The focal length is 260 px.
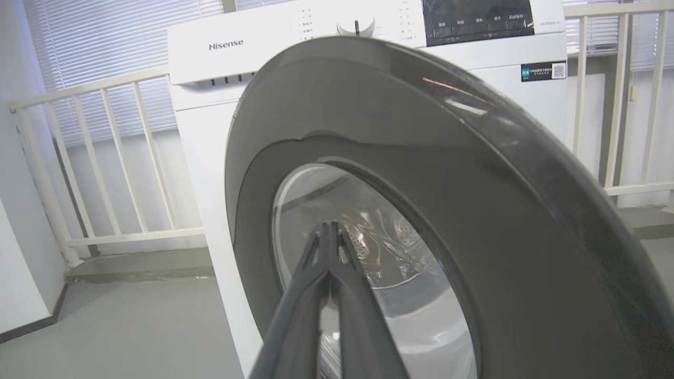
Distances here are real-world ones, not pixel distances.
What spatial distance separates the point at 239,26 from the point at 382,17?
0.212 m

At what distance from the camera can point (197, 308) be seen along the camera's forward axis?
102.1cm

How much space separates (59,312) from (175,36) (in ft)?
4.685

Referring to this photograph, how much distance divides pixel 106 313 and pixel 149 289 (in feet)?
0.618

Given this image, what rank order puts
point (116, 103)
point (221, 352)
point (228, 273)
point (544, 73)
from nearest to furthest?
point (544, 73)
point (228, 273)
point (221, 352)
point (116, 103)

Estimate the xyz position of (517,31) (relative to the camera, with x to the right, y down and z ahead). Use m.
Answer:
(0.253, -0.214, 0.351)

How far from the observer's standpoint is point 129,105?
3.297 feet

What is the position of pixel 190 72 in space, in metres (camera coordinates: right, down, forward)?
(-0.221, -0.169, 0.388)

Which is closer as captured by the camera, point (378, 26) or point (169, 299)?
point (378, 26)

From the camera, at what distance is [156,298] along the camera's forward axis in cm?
111.2

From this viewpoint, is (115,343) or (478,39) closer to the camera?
(478,39)

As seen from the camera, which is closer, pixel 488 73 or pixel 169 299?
pixel 488 73

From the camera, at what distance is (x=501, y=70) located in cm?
36.5

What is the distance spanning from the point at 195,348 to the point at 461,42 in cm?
107.6

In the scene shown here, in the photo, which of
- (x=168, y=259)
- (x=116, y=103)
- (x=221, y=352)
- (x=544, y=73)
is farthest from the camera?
(x=168, y=259)

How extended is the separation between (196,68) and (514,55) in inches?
18.36

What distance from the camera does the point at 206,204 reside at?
0.432 m

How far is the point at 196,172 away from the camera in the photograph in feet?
1.392

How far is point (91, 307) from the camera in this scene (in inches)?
42.90

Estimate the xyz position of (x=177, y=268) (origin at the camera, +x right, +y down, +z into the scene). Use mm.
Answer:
(-791, 419, 1272)

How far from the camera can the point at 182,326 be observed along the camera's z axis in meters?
0.930

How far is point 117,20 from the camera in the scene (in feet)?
2.983

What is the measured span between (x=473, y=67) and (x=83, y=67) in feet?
4.500
